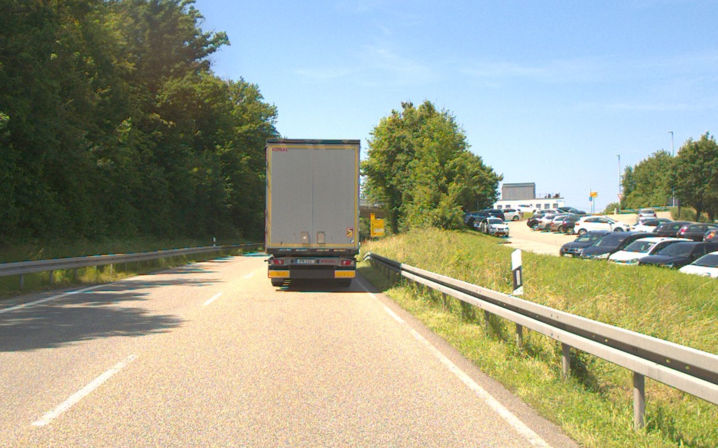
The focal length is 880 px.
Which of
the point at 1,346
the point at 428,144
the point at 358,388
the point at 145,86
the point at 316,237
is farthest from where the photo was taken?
the point at 428,144

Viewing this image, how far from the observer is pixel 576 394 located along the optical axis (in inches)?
328

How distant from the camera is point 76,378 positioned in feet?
29.8

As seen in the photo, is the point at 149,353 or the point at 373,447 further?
the point at 149,353

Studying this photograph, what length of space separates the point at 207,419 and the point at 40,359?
4211 mm

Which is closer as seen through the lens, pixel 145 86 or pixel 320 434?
pixel 320 434

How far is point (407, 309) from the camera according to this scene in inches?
716

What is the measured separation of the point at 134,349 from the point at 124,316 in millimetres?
5076

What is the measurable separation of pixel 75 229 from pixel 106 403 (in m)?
36.7

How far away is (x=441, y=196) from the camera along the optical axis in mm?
63538

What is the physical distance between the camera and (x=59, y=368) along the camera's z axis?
9909mm

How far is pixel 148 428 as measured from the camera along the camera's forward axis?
6894 mm

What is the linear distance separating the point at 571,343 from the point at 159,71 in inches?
2326

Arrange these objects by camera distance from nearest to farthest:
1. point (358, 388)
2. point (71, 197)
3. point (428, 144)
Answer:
1. point (358, 388)
2. point (71, 197)
3. point (428, 144)

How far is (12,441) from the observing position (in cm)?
637

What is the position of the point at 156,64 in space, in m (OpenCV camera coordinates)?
(-15.10, -11.38, 64.82)

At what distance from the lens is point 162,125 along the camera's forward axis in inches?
2508

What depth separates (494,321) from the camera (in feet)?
42.9

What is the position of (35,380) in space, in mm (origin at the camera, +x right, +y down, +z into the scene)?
(-3419, 1571, 9111)

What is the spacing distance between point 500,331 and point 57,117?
27769 millimetres

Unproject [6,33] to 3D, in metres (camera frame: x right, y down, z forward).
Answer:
(-13.62, -7.03, 33.39)

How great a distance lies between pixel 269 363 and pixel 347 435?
3.76 metres
